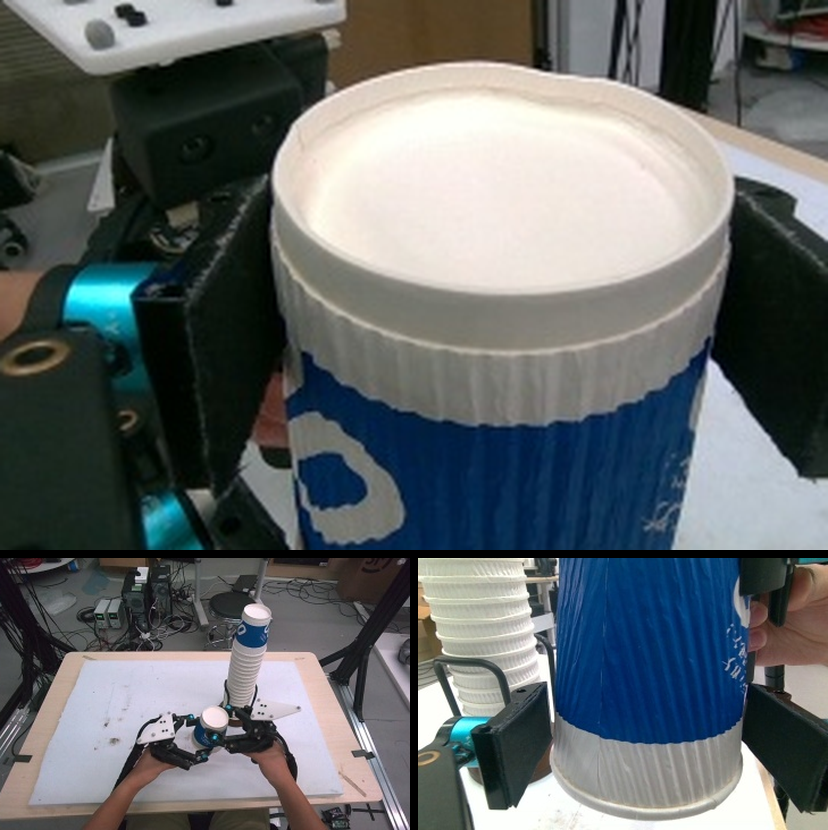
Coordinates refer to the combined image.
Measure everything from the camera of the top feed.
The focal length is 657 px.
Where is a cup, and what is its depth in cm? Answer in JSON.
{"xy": [498, 346], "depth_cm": 6.9}
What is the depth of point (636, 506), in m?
0.086
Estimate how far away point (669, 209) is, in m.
0.085
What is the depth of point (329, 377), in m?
0.081
